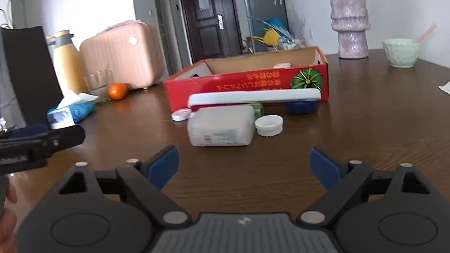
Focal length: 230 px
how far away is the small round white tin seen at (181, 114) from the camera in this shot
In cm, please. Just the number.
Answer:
44.7
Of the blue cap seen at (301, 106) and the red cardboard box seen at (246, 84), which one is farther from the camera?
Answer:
red cardboard box
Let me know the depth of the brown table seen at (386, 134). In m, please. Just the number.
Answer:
0.268
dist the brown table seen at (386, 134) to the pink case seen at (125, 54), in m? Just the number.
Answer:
0.779
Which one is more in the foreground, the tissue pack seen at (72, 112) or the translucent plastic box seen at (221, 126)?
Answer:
translucent plastic box
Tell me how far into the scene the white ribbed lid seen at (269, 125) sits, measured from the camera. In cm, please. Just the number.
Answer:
32.8
